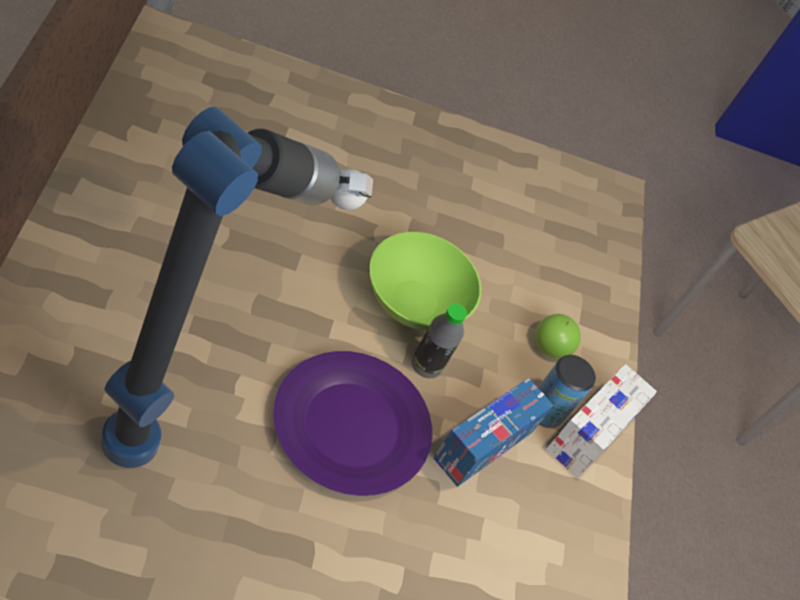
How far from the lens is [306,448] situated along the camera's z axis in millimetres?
1547

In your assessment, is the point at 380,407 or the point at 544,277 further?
the point at 544,277

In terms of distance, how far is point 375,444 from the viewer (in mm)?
1591

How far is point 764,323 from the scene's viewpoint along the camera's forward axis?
3.22 metres

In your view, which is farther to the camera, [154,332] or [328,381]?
[328,381]

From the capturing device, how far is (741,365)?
121.70 inches

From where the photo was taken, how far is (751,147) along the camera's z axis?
369.1 centimetres

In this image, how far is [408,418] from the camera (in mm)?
1627

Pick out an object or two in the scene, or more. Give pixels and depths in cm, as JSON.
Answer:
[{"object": "plate", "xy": [352, 423], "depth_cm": 160.1}]

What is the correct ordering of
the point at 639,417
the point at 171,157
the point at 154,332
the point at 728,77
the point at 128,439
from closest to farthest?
the point at 154,332
the point at 128,439
the point at 171,157
the point at 639,417
the point at 728,77

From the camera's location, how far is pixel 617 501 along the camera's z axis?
1661 millimetres

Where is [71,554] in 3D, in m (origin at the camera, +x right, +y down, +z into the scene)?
(-0.424, 0.328, 1.372)

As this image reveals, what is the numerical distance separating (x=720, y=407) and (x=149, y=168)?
72.93 inches

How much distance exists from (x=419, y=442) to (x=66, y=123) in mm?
757

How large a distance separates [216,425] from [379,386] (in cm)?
26.2

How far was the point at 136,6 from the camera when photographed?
193.5 cm

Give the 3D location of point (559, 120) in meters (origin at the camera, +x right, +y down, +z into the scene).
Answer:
(0.524, -0.590, 3.495)

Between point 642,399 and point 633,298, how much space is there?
0.31 metres
